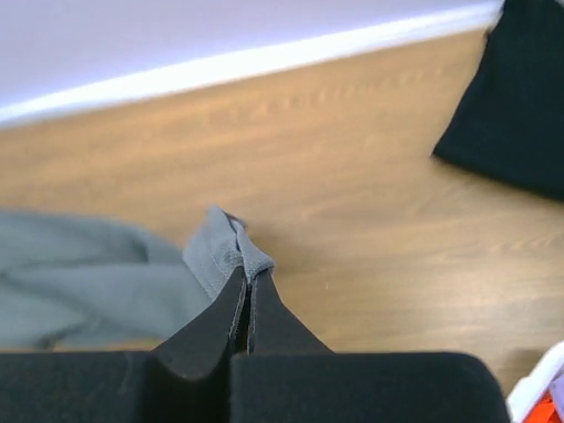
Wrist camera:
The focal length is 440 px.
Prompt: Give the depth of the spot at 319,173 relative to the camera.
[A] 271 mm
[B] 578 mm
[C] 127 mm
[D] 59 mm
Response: [B]

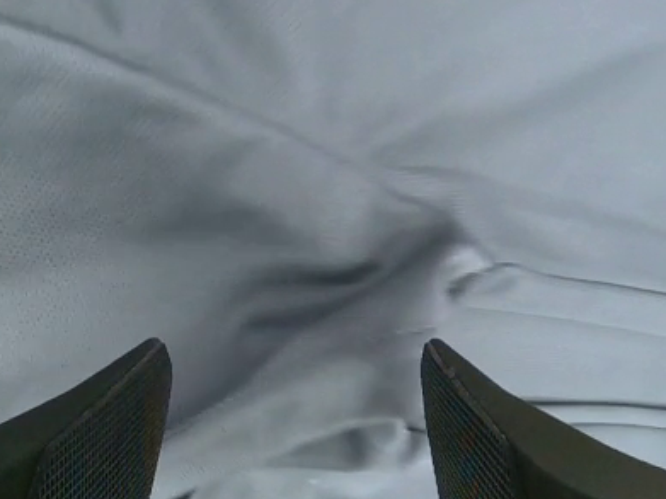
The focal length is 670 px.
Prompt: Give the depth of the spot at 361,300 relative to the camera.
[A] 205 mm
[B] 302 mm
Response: [A]

